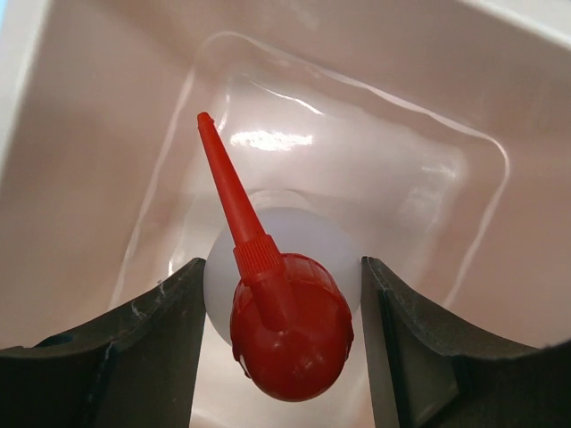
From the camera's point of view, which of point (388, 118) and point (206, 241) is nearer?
point (388, 118)

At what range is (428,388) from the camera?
0.218 ft

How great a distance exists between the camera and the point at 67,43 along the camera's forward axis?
0.390ft

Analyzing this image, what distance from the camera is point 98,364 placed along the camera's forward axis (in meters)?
0.064

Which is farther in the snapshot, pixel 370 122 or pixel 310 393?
pixel 370 122

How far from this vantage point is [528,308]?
0.508 feet

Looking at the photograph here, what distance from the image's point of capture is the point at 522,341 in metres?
0.151

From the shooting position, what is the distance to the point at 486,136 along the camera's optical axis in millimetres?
200

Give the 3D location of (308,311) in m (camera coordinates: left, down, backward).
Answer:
(-0.006, 0.023, -0.092)

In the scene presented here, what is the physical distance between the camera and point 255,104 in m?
0.247

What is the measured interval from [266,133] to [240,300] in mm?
166

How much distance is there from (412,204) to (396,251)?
3.2 cm

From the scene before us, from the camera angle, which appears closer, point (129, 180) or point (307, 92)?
point (129, 180)

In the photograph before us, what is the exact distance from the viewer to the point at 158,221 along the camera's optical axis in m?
0.243

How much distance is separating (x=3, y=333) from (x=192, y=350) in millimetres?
77

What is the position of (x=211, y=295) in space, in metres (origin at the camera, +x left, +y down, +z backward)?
(0.025, 0.028, -0.134)

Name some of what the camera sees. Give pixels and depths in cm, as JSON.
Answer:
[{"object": "pink tub", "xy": [549, 178], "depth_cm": 16.7}, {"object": "squeeze bottle", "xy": [290, 330], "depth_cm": 9.0}]

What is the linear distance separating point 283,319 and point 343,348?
19 mm
